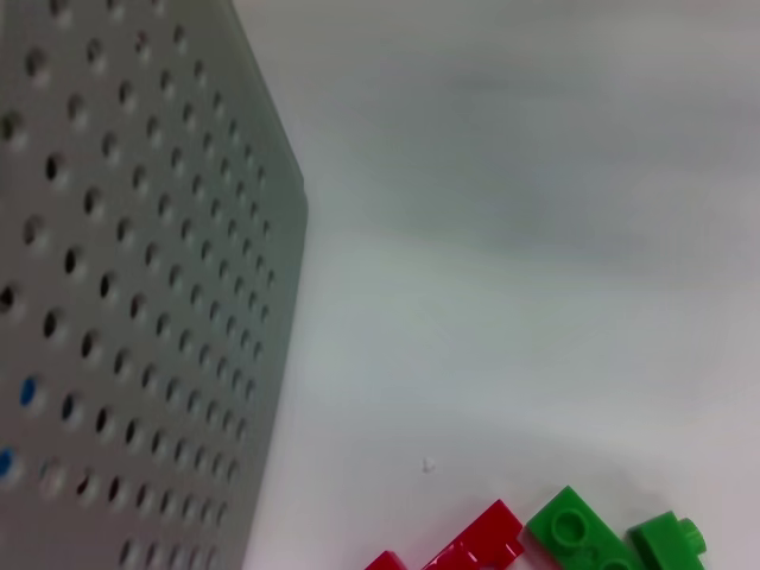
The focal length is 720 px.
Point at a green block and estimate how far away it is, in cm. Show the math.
Pixel: (669, 543)
Opposite edges: (631, 540), (703, 540)
Size in pixels = 703 − 631 = 72 px
Actual size ≈ 1.7 cm
Depth = focal length × actual size ÷ size in pixels = 720 × 1.7 ÷ 72 = 17.0 cm
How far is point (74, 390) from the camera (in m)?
0.11
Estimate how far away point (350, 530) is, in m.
0.21
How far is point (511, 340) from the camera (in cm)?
21.9
